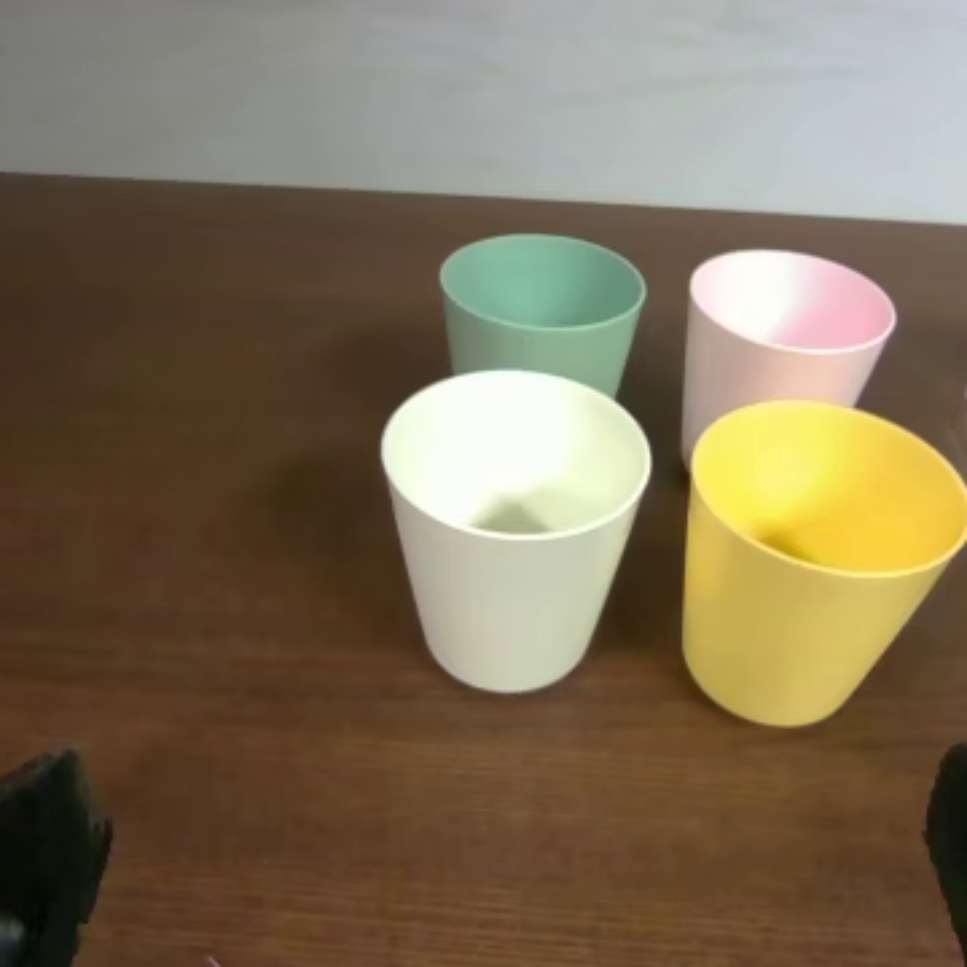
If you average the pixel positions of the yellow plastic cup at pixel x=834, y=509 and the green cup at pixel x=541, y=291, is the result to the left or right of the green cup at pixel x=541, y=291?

right

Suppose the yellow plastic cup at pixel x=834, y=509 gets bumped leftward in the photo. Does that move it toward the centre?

yes

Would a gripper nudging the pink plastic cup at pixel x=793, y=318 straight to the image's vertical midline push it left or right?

left

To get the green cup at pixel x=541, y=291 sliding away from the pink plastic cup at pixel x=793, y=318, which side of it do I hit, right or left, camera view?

right

